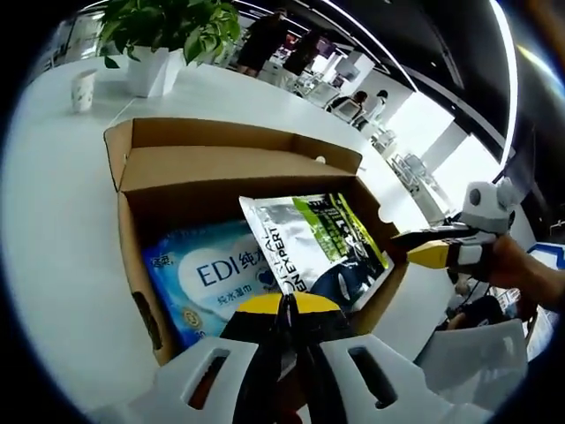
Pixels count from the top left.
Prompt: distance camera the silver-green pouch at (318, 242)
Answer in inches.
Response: about 6.3 inches

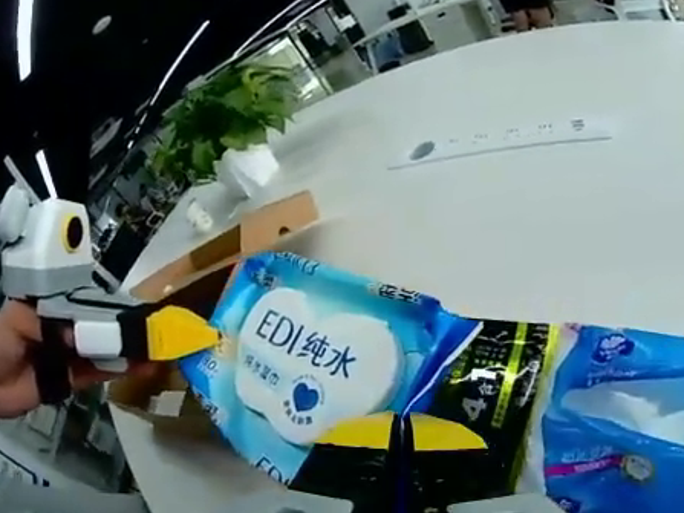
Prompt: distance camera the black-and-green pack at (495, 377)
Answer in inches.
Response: about 6.9 inches

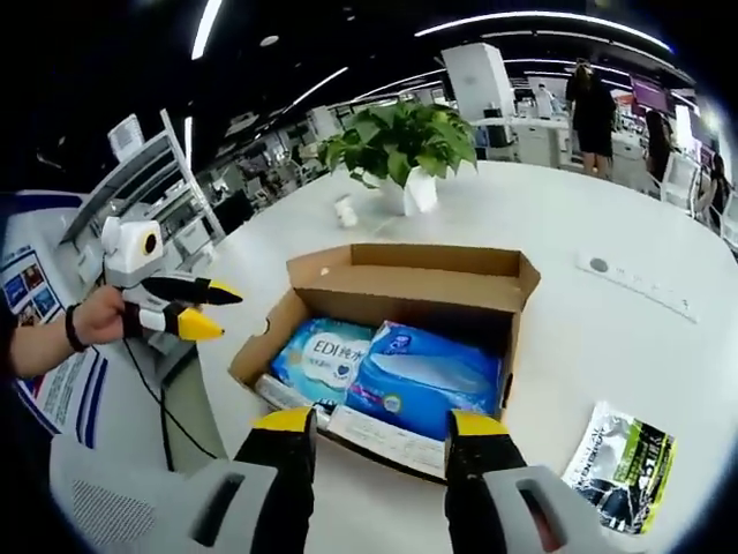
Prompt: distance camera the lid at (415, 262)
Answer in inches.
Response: about 15.6 inches

